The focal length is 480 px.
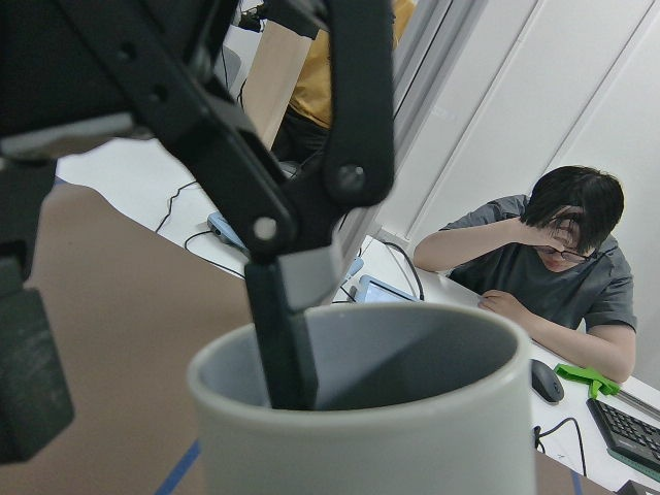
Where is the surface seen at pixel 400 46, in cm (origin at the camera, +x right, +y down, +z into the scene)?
(7.2, -20.7, 49.6)

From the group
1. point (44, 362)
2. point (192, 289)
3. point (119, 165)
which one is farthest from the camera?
point (119, 165)

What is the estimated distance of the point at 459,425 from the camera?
93 mm

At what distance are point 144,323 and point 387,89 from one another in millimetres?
473

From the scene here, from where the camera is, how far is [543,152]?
7.476 feet

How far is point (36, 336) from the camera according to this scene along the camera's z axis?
0.125m

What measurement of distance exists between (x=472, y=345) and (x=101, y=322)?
0.450 m

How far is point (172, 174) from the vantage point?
1.134 m

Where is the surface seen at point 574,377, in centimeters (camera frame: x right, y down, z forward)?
(54.7, 29.7, 107.0)

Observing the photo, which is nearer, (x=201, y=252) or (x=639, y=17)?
(x=201, y=252)

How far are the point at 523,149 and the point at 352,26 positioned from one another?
7.922 feet

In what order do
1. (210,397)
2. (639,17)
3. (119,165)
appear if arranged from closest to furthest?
(210,397) → (119,165) → (639,17)

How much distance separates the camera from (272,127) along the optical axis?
49.54 inches

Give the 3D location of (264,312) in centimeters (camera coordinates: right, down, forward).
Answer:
(-1.7, 1.7, 12.3)

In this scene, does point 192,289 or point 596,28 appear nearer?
point 192,289

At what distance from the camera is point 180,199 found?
1040 millimetres

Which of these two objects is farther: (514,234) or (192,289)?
(514,234)

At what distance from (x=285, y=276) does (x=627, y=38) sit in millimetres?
2488

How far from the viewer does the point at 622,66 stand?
208.1 cm

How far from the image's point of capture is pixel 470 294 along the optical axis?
1.264m

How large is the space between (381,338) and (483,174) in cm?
237.8

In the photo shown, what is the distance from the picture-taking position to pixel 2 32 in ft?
0.351

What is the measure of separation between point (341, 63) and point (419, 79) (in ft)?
1.388
